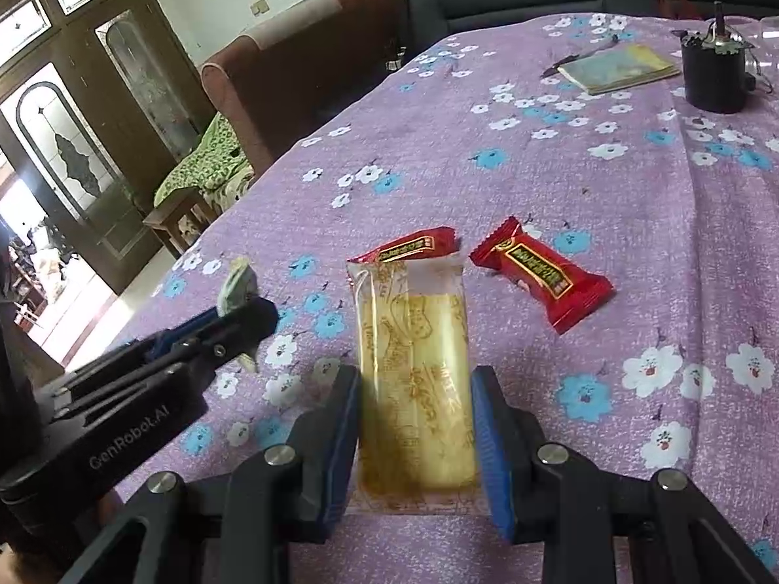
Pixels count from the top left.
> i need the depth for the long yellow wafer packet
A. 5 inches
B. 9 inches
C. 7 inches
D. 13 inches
A. 5 inches
